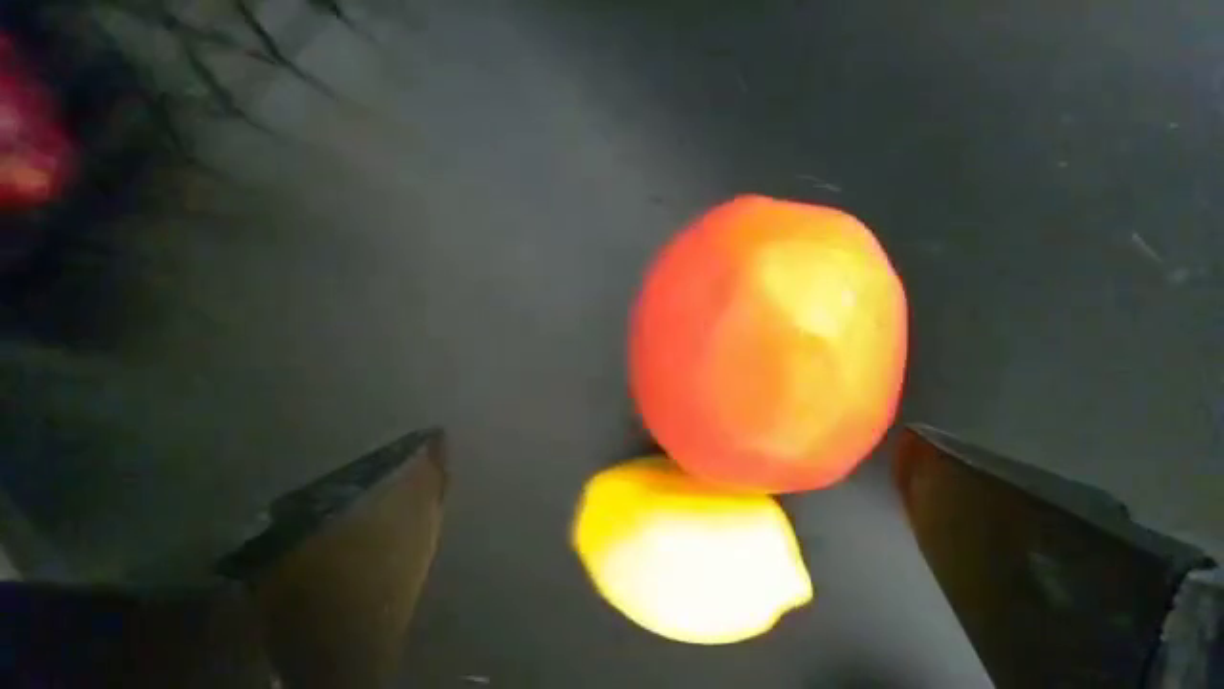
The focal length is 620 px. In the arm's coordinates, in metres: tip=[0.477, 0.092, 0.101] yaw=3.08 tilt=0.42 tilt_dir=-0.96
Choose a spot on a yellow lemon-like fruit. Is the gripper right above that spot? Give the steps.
Yellow lemon-like fruit: at (685, 546)
Going straight down, the gripper lands at: (712, 413)
Offset right in the image ≈ -0.010 m
Offset up in the image ≈ -0.041 m
Image right, in the arm's axes = (cos(yaw), sin(yaw)) = (cos(3.08), sin(3.08)) = (-0.998, 0.062)
Image up, in the arm's axes = (-sin(yaw), cos(yaw)) = (-0.062, -0.998)
Move = offset right × image right + offset up × image up = -0.010 × (-0.998, 0.062) + (-0.041) × (-0.062, -0.998) = (0.013, 0.040) m
Target = tip + move = (0.477, 0.092) + (0.013, 0.040) = (0.490, 0.132) m
Distance to move = √(0.013² + 0.040²) = 0.042 m
Lined up (within 0.02 m)? 0.042 ≥ 0.02, so no
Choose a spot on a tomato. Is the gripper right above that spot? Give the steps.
Tomato: at (767, 324)
Going straight down, the gripper lands at: (712, 413)
Offset right in the image ≈ 0.013 m
Offset up in the image ≈ 0.022 m
Image right, in the arm's axes = (cos(yaw), sin(yaw)) = (cos(3.08), sin(3.08)) = (-0.998, 0.062)
Image up, in the arm's axes = (-sin(yaw), cos(yaw)) = (-0.062, -0.998)
Move = offset right × image right + offset up × image up = 0.013 × (-0.998, 0.062) + 0.022 × (-0.062, -0.998) = (-0.014, -0.021) m
Target = tip + move = (0.477, 0.092) + (-0.014, -0.021) = (0.463, 0.071) m
Distance to move = √((-0.014)² + (-0.021)²) = 0.025 m
Lined up (within 0.02 m)? 0.025 ≥ 0.02, so no
